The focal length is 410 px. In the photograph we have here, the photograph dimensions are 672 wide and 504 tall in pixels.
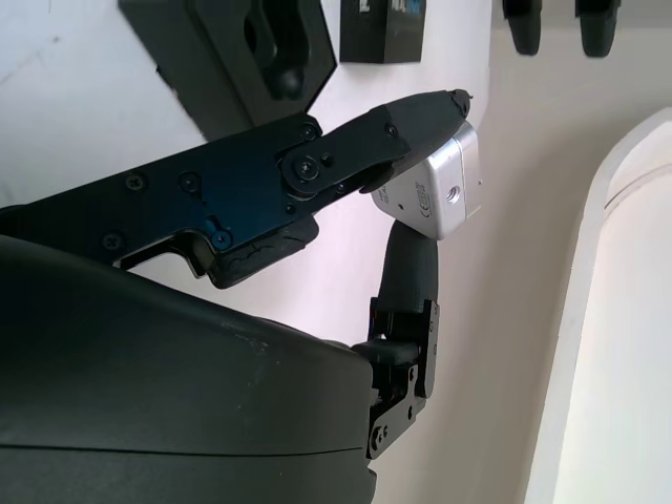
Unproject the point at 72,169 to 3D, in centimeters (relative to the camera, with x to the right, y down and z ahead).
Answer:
(-10.4, -3.2, 15.7)

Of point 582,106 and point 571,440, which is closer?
point 571,440

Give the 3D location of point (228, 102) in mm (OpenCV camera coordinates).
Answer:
(-49, -64, 173)

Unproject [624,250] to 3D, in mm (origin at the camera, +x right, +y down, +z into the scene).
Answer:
(535, -5, 782)

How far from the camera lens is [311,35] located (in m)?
0.202

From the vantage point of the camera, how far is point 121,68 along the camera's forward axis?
6.43 inches

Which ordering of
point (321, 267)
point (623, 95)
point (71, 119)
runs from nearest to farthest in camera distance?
1. point (71, 119)
2. point (321, 267)
3. point (623, 95)

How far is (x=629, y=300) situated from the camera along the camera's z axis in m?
0.732

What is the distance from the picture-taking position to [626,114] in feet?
2.822

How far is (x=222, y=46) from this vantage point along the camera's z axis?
0.510 ft

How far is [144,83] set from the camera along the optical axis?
17.3cm

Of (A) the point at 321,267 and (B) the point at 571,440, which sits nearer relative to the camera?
(A) the point at 321,267

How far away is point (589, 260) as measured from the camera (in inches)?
26.94

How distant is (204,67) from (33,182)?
0.248 ft

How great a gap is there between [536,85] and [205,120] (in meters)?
0.941

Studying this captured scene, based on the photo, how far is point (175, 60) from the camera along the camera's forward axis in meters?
0.166

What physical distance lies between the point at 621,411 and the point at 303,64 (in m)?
0.726

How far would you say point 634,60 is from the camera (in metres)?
0.890

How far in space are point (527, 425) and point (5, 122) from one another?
2.406ft

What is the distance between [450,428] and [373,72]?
0.567 m

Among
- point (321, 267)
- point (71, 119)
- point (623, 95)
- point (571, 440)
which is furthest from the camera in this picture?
point (623, 95)

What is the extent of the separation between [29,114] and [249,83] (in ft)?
0.258

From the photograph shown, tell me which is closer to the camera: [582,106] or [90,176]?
[90,176]
